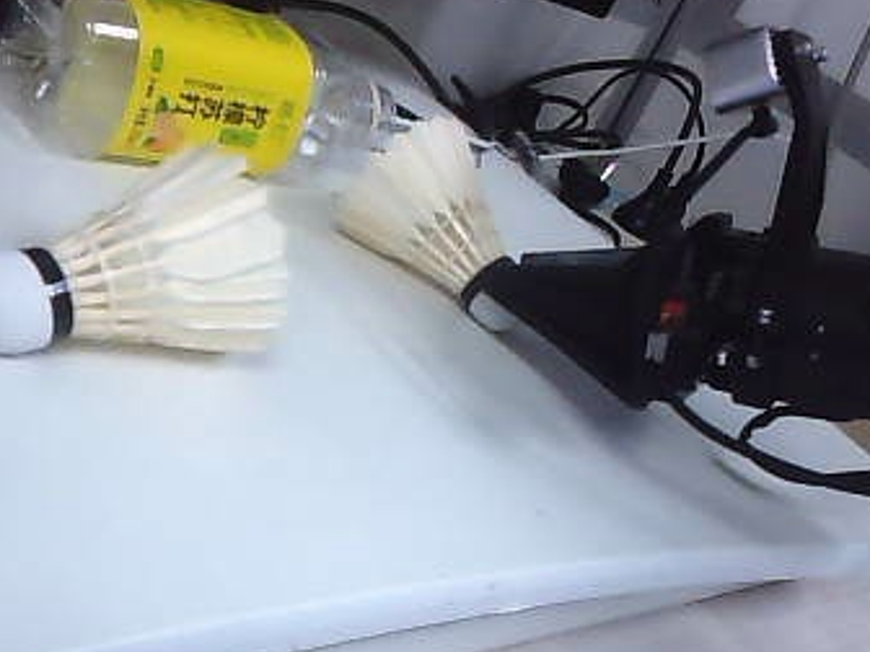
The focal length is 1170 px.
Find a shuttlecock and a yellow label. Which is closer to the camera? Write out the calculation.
Shuttlecock: pixel (177, 270), depth: about 32.5 cm
Yellow label: pixel (223, 76), depth: about 44.8 cm
Depths: 32.5 < 44.8
Closer to the camera: shuttlecock
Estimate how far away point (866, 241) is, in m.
0.82
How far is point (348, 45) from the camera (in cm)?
73.2
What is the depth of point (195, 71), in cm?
43.8
